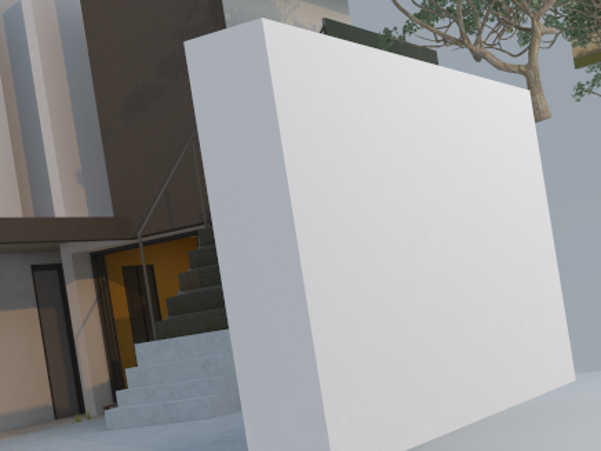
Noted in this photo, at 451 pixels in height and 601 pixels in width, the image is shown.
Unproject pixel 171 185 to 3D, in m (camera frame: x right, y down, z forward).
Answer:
(-1.48, -0.45, 13.99)

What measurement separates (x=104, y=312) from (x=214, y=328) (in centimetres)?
434

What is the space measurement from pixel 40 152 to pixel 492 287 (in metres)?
9.39

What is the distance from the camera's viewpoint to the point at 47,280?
15953 millimetres

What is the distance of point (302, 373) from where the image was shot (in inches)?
242

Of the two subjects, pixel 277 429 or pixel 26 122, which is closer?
pixel 277 429

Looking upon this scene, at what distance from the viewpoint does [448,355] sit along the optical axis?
298 inches

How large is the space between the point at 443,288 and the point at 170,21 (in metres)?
7.25

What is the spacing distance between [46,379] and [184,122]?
4028mm

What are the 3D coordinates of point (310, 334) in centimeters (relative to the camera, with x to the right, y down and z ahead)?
(5, 55, 612)

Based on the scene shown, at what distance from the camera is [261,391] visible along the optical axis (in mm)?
6262

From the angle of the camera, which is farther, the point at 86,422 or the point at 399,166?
the point at 86,422

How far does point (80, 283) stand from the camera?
15174mm

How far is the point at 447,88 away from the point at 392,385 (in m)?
2.42

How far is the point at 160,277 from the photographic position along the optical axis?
1667cm

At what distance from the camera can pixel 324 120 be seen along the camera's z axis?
6.65 m

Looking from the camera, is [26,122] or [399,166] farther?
[26,122]

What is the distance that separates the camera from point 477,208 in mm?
8450

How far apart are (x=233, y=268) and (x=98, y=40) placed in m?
8.72

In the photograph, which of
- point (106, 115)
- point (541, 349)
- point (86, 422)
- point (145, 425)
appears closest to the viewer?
point (541, 349)

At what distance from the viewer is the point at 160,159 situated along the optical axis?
46.2 ft

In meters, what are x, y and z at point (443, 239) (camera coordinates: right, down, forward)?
(0.91, 0.09, 7.82)

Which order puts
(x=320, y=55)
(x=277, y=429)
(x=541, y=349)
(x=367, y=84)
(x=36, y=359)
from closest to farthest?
(x=277, y=429) → (x=320, y=55) → (x=367, y=84) → (x=541, y=349) → (x=36, y=359)
